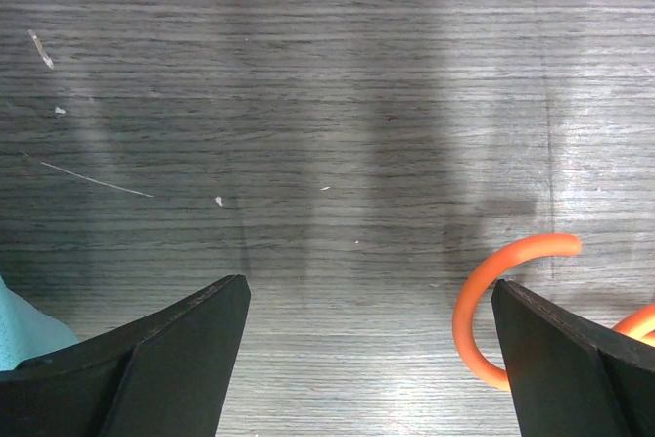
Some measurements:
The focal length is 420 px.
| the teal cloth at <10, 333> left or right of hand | left |
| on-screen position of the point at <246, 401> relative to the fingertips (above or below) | below |
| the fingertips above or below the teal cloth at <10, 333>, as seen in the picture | above |
